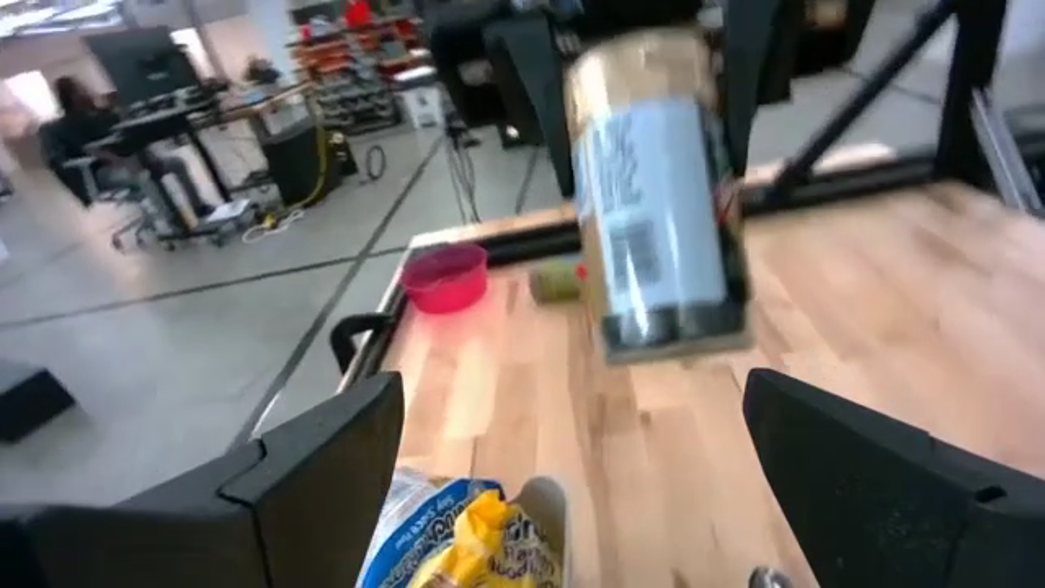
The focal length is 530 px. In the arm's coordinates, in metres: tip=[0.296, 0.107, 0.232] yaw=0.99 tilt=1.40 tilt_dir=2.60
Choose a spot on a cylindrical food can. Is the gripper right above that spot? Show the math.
Cylindrical food can: pixel (657, 195)
Going straight down, the gripper lands: below the picture
Error right in the picture ~ 0.036 m
Error up in the picture ~ 0.084 m
Picture right, in the arm's axes = (cos(yaw), sin(yaw)) = (cos(0.99), sin(0.99)) = (0.549, 0.836)
Picture up, in the arm's axes = (-sin(yaw), cos(yaw)) = (-0.836, 0.549)
Move = error right * picture right + error up * picture up = 0.036 * (0.549, 0.836) + 0.084 * (-0.836, 0.549) = (-0.050, 0.076) m
Target = tip + move = (0.296, 0.107) + (-0.050, 0.076) = (0.246, 0.183) m
Distance to move = sqrt((-0.050)**2 + 0.076**2) = 0.091 m
Lined up (within 0.02 m)? 0.091 >= 0.02, so no
